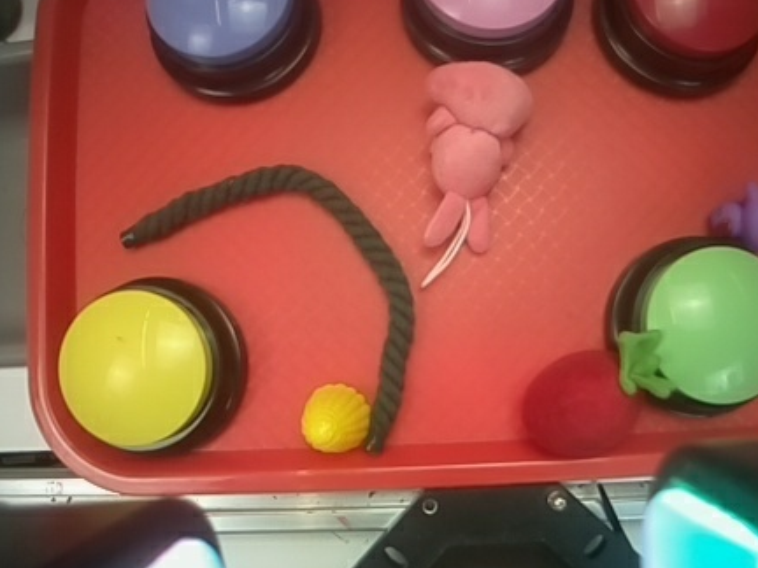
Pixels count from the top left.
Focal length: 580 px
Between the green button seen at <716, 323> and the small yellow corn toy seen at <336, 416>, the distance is 17.1 cm.
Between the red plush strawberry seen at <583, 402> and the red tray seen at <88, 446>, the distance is 23.0 cm.
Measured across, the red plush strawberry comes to 5.0 cm.
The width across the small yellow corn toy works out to 3.1 cm.
